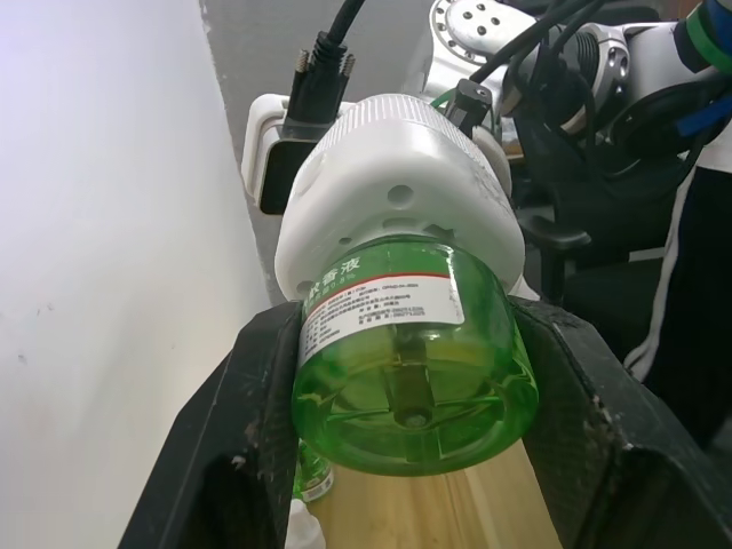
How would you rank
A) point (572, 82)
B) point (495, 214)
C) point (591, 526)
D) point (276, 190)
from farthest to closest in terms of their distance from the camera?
point (572, 82)
point (276, 190)
point (495, 214)
point (591, 526)

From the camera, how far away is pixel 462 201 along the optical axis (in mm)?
89

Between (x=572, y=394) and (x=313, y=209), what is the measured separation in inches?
2.29

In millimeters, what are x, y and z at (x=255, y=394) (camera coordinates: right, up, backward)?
(-15, -17, -63)

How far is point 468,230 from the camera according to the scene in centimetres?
9.3

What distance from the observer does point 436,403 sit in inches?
2.81

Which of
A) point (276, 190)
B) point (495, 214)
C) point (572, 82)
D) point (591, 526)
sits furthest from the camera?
point (572, 82)

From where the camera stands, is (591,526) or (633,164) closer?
(591,526)

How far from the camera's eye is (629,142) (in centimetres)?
27.0

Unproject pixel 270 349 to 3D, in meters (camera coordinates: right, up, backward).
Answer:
(-0.014, -0.013, -0.072)

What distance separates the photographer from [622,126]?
0.267m

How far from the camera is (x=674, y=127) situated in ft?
0.840

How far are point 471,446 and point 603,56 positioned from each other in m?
0.268

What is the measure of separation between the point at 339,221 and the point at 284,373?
3.4 centimetres

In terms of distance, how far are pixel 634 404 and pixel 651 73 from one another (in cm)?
26.1

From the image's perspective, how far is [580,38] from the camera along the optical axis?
0.876 ft

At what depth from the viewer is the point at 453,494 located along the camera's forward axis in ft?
1.173

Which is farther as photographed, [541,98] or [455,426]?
[541,98]

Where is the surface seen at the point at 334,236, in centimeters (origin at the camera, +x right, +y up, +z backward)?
(-0.6, 0.7, -9.4)

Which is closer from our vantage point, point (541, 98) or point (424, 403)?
point (424, 403)

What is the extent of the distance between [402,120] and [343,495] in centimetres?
35.7

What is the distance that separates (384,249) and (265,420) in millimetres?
35

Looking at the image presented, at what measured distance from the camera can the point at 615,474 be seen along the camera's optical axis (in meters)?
0.058
